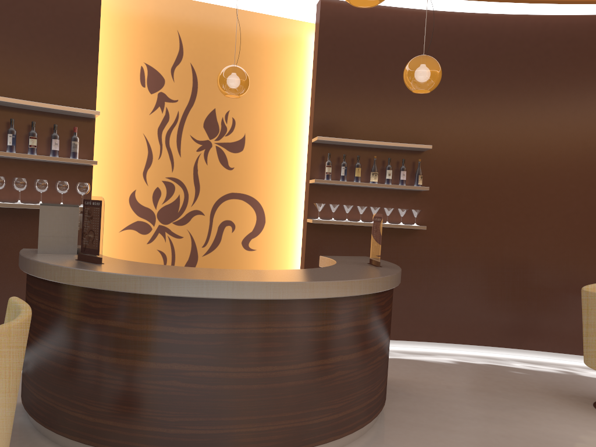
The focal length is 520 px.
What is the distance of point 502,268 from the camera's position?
577cm

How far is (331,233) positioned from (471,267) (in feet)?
5.35

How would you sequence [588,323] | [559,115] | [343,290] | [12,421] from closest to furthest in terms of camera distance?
1. [12,421]
2. [343,290]
3. [588,323]
4. [559,115]

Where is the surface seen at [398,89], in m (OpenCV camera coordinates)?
(1.12, -1.48, 5.73)

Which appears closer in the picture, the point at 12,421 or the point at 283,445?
the point at 12,421

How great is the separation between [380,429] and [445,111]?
11.8 ft

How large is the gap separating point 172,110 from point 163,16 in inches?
40.7

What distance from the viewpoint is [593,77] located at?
220 inches

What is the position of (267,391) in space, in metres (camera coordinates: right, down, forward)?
(-0.17, 0.96, 2.94)

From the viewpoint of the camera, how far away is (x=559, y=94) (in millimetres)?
5648

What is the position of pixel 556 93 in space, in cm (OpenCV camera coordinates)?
(283, -142, 565)

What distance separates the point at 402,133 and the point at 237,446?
3.93 m

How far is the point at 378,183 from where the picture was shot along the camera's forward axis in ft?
18.8

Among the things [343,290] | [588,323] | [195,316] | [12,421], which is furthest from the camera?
[588,323]

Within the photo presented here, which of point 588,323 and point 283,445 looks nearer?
point 283,445

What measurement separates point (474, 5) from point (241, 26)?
2638mm

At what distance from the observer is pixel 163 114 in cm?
581

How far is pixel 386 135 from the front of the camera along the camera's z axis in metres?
5.73

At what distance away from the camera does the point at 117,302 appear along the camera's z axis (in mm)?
2886

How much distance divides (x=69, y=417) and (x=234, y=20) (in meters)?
4.65

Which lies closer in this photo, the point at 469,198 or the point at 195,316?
the point at 195,316

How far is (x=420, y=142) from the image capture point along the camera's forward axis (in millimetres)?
5760

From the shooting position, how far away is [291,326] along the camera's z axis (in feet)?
9.79
